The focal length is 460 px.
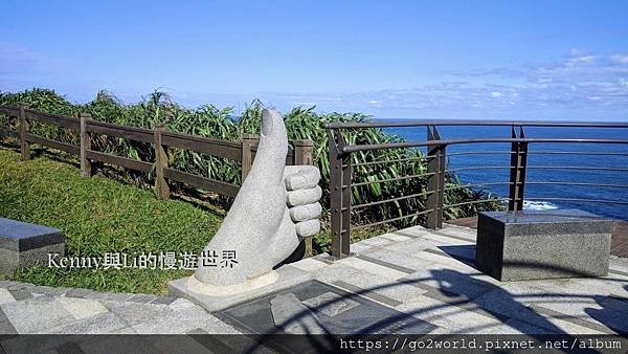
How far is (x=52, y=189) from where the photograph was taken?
6.36 m

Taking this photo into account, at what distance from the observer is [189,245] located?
4.50 metres

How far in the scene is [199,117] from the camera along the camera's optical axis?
23.3 feet

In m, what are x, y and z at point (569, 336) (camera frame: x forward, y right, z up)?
(2.47, 1.37, -0.85)

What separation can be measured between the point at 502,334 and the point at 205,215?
12.9ft

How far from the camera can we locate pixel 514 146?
4.84 m

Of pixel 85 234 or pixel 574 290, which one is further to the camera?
pixel 85 234

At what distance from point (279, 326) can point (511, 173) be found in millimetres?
3317

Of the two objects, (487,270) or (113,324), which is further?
(487,270)

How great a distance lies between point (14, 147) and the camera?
10.0 metres

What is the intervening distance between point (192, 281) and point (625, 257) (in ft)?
11.8

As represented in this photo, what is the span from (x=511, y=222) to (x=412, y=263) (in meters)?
0.86

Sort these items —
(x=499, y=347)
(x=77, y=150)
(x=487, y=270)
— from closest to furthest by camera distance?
1. (x=499, y=347)
2. (x=487, y=270)
3. (x=77, y=150)

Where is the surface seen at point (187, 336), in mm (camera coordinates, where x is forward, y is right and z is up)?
(2451, -667, -844)

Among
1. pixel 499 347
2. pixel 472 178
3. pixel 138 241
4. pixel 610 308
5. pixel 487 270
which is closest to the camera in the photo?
pixel 499 347

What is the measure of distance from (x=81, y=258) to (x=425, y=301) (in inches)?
112

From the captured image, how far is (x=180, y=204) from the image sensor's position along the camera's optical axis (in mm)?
5969

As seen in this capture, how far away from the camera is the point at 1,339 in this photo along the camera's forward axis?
2400 millimetres

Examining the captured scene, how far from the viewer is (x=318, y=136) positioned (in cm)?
603

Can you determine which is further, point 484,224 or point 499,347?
point 484,224

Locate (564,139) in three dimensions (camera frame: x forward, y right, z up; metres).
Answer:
(4.49, 2.43, 0.36)

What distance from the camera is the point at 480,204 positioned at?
23.2 feet

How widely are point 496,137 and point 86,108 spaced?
8266mm
